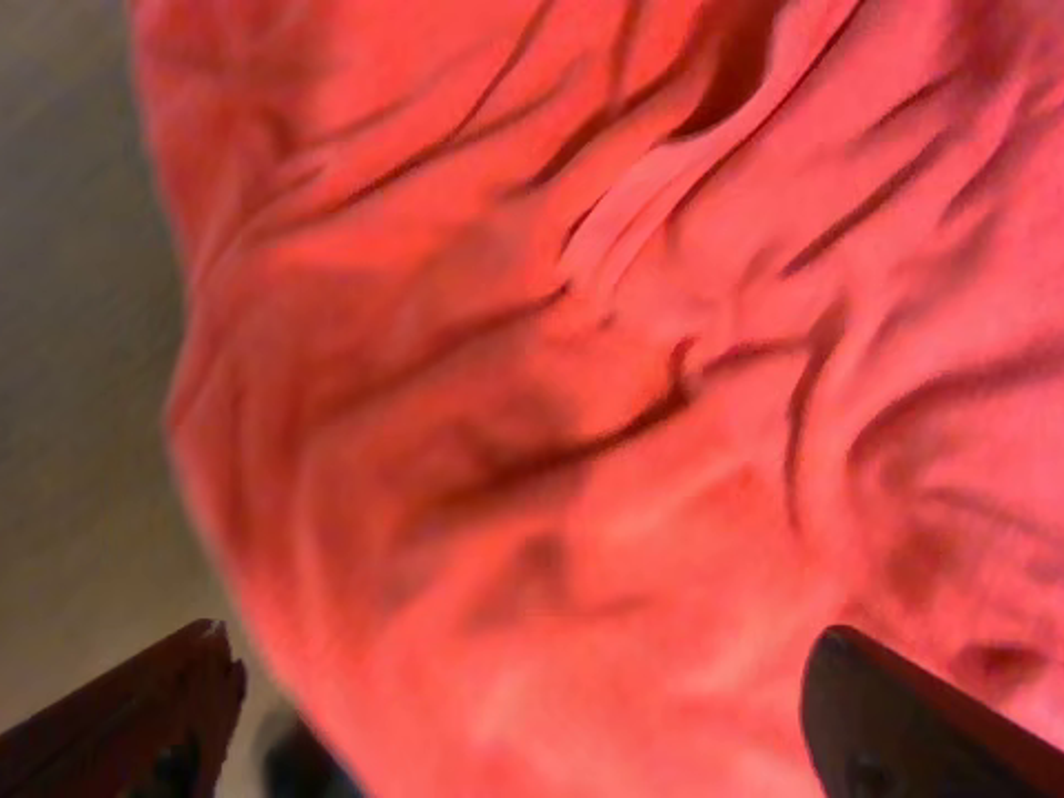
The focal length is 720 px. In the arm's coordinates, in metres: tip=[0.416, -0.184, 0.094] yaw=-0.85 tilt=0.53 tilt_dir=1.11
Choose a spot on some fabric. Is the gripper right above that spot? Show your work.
Fabric: at (710, 353)
Spot straight below the gripper: (591, 564)
Gap right in the picture ≈ 0.027 m
Gap up in the picture ≈ 0.050 m
Picture right, in the arm's axes = (cos(yaw), sin(yaw)) = (cos(-0.85), sin(-0.85)) = (0.660, -0.751)
Picture up, in the arm's axes = (-sin(yaw), cos(yaw)) = (0.751, 0.660)
Move = gap right * picture right + gap up * picture up = 0.027 * (0.660, -0.751) + 0.050 * (0.751, 0.660) = (0.055, 0.013) m
New position = tip + move = (0.416, -0.184) + (0.055, 0.013) = (0.471, -0.171) m
Distance to move = sqrt(0.055^2 + 0.013^2) = 0.057 m
Lined up (within 0.02 m)? 0.057 >= 0.02, so no
